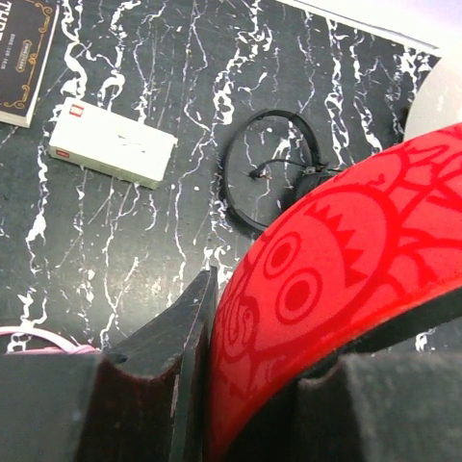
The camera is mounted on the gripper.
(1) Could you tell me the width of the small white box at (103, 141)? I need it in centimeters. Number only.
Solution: 5.8
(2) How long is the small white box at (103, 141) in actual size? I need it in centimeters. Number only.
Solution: 11.1
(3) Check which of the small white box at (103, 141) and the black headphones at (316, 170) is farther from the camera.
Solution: black headphones
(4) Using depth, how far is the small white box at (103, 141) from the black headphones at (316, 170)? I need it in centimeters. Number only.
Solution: 24.6
